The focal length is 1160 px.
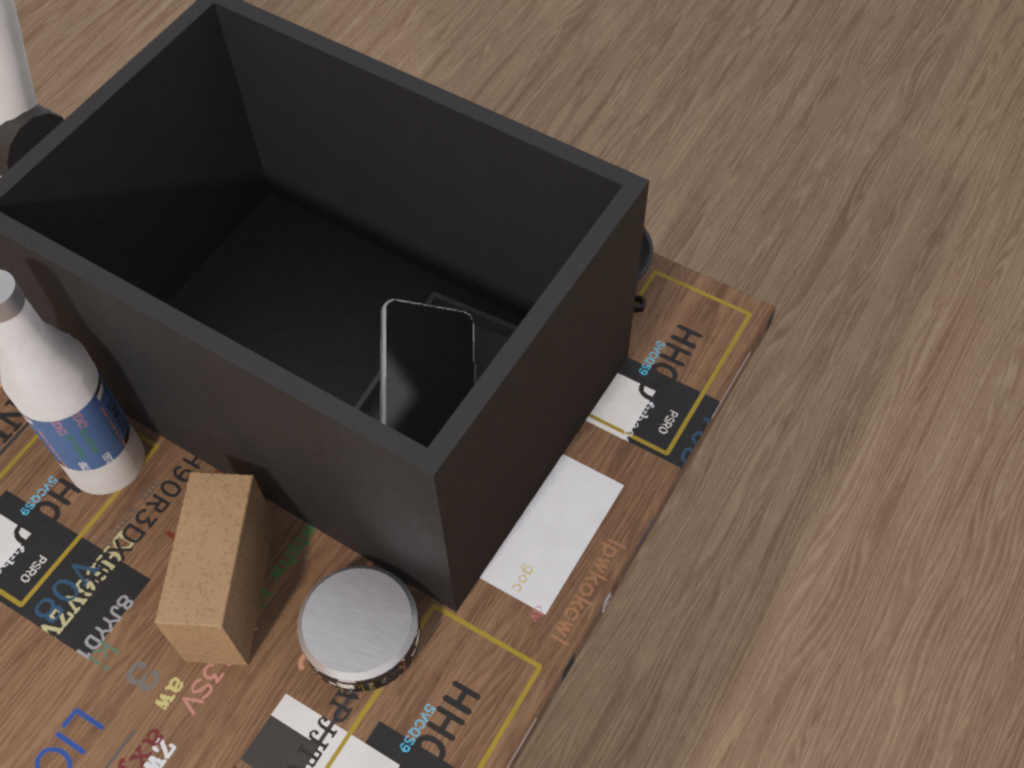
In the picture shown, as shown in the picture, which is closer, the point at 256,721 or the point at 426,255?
the point at 256,721

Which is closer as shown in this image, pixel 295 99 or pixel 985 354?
pixel 295 99

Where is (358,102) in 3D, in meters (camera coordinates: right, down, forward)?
(-0.116, -0.212, 0.875)

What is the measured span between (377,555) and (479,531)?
0.093 m

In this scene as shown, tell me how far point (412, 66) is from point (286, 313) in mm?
1471

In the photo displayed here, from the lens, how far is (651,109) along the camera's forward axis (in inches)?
89.34

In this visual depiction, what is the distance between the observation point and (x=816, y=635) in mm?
1707

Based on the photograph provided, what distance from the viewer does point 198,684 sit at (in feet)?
2.716

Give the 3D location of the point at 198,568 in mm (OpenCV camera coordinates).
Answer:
(-213, 125, 787)

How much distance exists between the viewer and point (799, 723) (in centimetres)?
164.0

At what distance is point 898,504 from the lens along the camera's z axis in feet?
5.955

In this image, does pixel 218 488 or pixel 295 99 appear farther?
pixel 295 99

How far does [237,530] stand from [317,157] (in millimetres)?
337

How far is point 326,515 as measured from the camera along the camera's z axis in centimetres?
84.7

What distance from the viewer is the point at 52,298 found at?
2.667ft

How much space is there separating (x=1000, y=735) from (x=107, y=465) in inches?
51.75

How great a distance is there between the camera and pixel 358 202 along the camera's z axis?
0.989 meters
